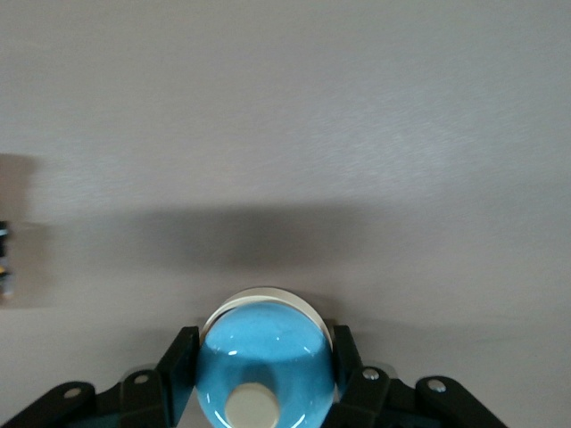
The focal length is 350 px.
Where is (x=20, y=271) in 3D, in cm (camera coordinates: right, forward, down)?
(-13.6, 17.4, 2.9)

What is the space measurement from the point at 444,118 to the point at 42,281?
20.9 cm

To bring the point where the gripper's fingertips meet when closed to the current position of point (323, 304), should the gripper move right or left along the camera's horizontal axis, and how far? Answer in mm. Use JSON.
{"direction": "right", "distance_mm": 28}

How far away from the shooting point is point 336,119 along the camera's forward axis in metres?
0.155

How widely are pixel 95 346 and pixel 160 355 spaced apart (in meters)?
0.034

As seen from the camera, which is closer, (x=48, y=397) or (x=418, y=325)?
(x=48, y=397)

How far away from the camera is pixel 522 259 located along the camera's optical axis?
15.2 cm

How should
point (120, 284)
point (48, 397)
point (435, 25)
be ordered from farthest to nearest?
point (120, 284), point (435, 25), point (48, 397)

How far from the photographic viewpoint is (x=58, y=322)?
17.5cm

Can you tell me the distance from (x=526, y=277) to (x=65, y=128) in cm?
22.7

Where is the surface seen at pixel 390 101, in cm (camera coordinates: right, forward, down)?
(4.6, 15.2, -5.1)

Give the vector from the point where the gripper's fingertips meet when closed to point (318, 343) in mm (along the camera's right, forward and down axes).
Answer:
(23, -31, -10)

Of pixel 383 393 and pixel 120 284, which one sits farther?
pixel 120 284

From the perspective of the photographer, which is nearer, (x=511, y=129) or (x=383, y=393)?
(x=383, y=393)

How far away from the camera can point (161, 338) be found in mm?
170

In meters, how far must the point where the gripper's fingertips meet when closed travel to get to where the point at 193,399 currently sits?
0.049

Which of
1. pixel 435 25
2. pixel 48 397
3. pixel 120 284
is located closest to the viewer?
pixel 48 397

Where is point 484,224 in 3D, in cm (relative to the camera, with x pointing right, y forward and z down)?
(8.7, 15.2, 0.4)

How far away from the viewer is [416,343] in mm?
159

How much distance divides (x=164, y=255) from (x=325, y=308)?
0.081 meters

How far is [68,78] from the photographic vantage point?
16.5 centimetres

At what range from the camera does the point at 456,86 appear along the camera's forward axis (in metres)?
0.149

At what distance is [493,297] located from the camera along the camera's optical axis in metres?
0.154

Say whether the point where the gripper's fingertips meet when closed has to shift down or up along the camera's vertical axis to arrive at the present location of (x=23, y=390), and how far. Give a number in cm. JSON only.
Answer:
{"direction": "down", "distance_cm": 3.1}

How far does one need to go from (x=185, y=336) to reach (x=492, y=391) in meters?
0.141

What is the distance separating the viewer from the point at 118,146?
165 millimetres

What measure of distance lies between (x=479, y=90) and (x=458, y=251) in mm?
71
